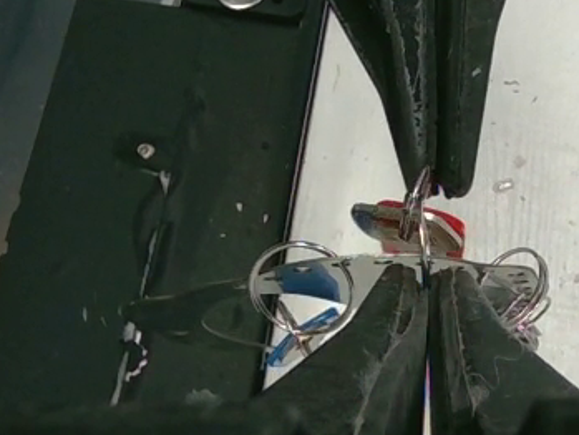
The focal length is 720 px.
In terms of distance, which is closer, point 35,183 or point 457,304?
point 457,304

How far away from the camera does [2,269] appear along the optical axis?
0.386 meters

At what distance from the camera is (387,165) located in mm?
386

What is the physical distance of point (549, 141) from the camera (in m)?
0.381

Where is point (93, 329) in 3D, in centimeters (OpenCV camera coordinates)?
(-9.0, 5.3, 37.2)

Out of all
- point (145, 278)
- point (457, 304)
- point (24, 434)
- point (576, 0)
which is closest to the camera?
point (24, 434)

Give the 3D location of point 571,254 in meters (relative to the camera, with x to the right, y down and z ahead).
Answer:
(0.149, 0.020, 0.361)

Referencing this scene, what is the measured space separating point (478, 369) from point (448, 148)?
0.078 m

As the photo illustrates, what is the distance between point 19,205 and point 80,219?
0.104ft

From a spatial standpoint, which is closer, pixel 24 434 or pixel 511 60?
pixel 24 434

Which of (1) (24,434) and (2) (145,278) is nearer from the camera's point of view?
(1) (24,434)

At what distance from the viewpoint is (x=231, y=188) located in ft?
1.274

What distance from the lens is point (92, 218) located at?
38.9 centimetres

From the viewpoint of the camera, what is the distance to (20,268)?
38.5 centimetres

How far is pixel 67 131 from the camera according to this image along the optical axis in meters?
0.404

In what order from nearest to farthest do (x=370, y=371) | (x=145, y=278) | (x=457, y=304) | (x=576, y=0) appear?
1. (x=370, y=371)
2. (x=457, y=304)
3. (x=145, y=278)
4. (x=576, y=0)

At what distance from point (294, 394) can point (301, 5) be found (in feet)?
1.163

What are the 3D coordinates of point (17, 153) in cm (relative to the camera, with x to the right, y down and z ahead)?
(-13.5, -3.3, 40.3)

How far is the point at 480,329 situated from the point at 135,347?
0.940 feet

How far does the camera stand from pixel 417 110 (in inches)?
6.03

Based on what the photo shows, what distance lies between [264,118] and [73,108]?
9.9 cm

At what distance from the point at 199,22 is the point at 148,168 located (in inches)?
3.51

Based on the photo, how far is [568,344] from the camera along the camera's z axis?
348 mm
